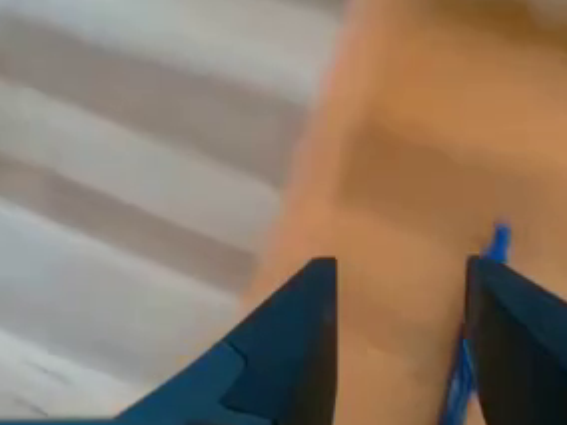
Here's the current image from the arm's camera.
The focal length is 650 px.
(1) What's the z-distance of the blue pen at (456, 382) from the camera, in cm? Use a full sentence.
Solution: From the lens, the blue pen at (456, 382) is about 23.5 cm away.
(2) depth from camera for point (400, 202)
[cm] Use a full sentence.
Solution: Relative to the camera, point (400, 202) sits at a depth of 24.7 cm.
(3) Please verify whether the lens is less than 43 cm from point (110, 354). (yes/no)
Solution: yes
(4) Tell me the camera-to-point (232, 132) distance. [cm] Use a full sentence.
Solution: Relative to the camera, point (232, 132) sits at a depth of 25.8 cm.
